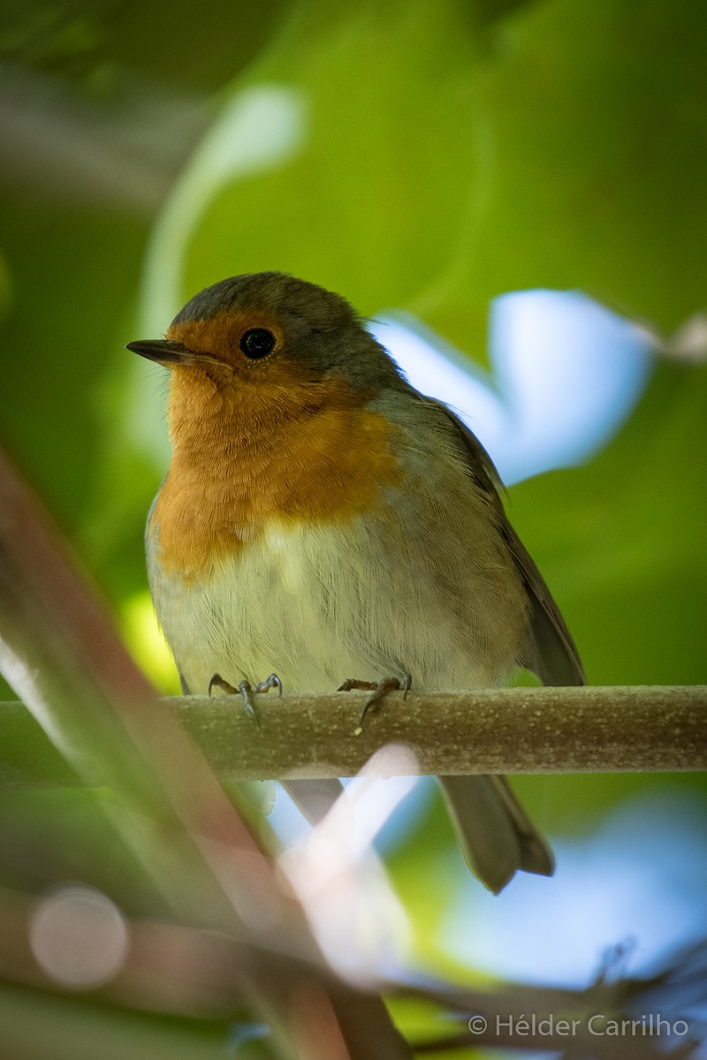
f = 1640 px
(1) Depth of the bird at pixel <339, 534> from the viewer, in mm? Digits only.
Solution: 283
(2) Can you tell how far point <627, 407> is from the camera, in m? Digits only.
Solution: 0.261
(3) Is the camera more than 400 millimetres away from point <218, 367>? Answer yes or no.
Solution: No
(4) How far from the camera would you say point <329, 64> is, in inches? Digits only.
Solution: 10.6
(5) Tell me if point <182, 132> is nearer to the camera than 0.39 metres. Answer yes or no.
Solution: Yes
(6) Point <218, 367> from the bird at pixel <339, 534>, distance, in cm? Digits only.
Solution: 3.9
